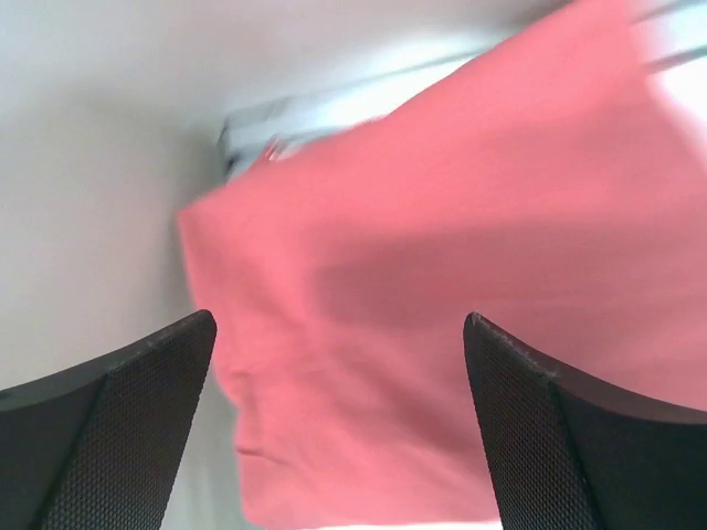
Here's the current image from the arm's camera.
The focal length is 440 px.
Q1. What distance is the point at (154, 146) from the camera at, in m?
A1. About 0.252 m

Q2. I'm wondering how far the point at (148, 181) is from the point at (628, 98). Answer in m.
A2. About 0.238 m

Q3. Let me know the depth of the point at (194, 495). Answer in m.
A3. About 0.249 m

